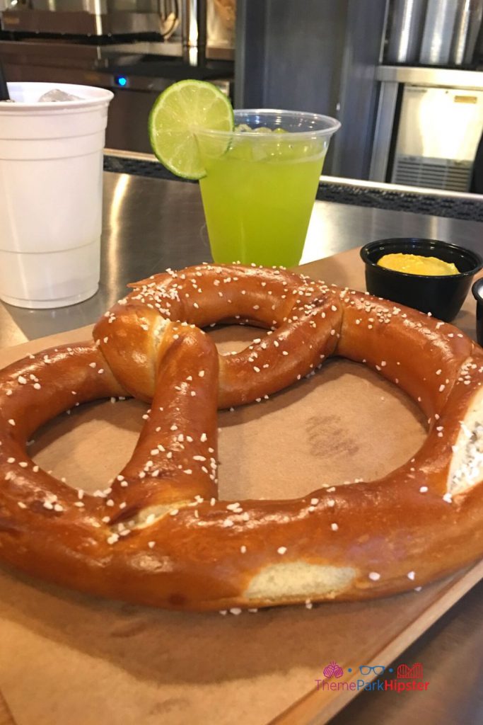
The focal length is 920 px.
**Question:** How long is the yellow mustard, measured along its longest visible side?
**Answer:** 4.5 cm

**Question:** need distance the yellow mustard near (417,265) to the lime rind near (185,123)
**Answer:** 15.6 cm

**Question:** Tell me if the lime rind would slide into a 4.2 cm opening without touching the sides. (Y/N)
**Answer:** N

